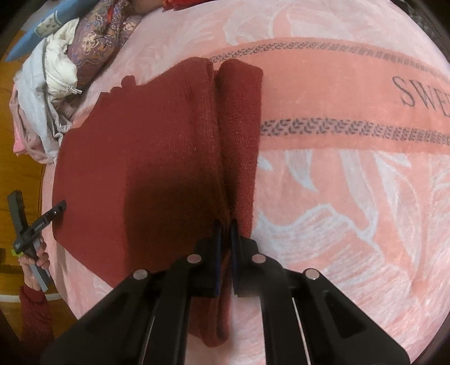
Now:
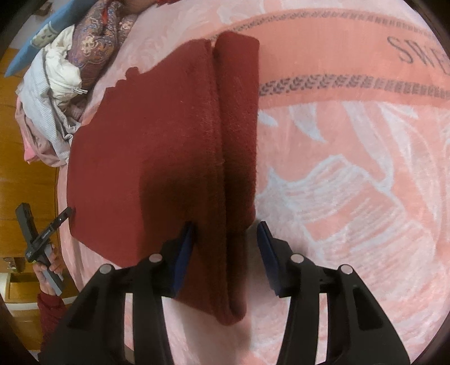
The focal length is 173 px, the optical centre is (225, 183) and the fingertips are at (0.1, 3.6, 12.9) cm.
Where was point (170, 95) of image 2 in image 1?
[165, 118]
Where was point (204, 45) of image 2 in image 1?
[206, 67]
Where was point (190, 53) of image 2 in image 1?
[191, 73]
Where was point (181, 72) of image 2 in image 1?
[180, 93]
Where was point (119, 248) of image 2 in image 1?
[104, 262]
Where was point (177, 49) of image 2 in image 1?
[177, 65]
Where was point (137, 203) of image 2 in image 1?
[125, 222]
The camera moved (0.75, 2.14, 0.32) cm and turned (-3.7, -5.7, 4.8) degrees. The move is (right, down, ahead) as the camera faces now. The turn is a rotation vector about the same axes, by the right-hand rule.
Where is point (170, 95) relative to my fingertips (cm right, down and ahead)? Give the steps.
Match in image 1: (165, 118)
Lens distortion: too large to triangulate
Estimated depth: about 15.9 cm
Right of the camera: about -5.8 cm
Down from the camera: about -9.3 cm
Offset = (right, down, depth) - fingertips = (-5.8, -9.3, 15.9) - (0.1, 3.6, 12.9) = (-5.9, -12.9, 3.0) cm
Is that point where the fingertips would close? no
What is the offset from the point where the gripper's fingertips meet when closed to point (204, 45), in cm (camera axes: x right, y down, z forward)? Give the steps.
Match in image 1: (206, 67)
Lens distortion: too large to triangulate
Estimated depth: about 13.5 cm
Right of the camera: about -2.3 cm
Down from the camera: about -14.3 cm
Offset = (right, down, depth) - fingertips = (-2.3, -14.3, 13.5) - (0.1, 3.6, 12.9) = (-2.4, -17.9, 0.6) cm
Is that point where the fingertips would close? no
